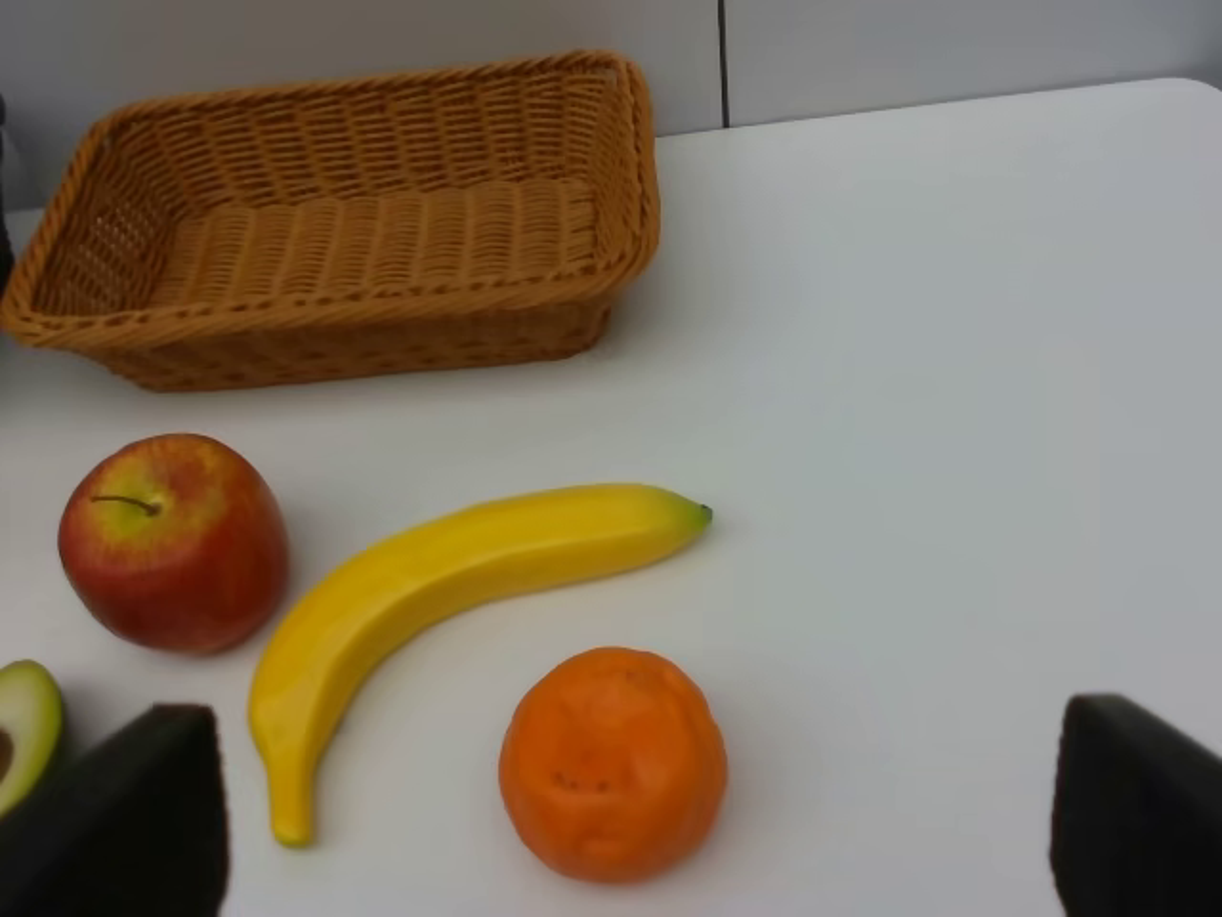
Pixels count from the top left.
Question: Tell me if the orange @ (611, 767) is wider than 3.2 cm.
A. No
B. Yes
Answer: B

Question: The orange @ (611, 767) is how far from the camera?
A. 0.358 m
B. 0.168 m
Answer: A

